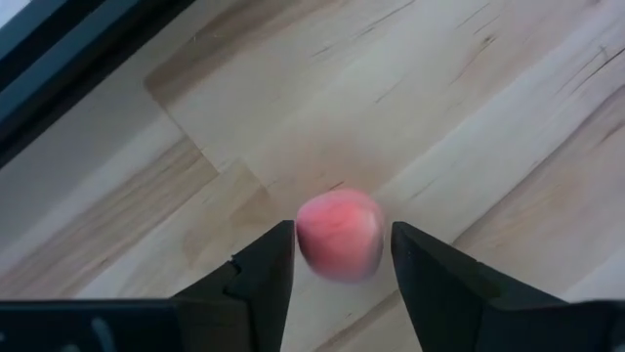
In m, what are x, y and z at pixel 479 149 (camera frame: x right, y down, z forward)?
(0.062, -0.012, 0.119)

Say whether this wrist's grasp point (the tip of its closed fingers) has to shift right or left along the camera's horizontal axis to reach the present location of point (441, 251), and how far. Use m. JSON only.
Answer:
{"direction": "right", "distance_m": 0.022}

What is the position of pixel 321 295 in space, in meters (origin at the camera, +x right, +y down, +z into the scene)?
(0.003, 0.046, 0.125)

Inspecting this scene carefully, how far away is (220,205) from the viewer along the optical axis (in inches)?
4.67

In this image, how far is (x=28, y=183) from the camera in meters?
0.115

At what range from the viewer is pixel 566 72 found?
11.7 cm

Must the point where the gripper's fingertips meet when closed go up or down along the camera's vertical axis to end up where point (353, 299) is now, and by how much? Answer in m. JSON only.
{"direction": "down", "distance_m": 0.029}

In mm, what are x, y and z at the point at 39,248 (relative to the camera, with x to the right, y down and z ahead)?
(-104, 26, 118)

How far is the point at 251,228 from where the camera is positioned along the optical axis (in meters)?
0.120

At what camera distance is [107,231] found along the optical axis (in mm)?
118

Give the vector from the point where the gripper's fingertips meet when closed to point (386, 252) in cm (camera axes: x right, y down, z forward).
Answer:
(1.8, 1.0, 1.6)

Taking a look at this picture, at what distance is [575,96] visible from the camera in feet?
0.387

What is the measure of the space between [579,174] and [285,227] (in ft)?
0.377

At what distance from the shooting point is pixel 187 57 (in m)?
0.112

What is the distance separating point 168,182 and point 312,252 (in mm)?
59

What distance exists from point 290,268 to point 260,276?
0.093 ft

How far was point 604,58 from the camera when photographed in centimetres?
11.6

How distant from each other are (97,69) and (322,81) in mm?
79

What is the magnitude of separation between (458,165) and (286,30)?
0.265 feet

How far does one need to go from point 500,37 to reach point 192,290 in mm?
129

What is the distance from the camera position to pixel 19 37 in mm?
98

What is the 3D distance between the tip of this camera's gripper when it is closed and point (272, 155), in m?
0.039
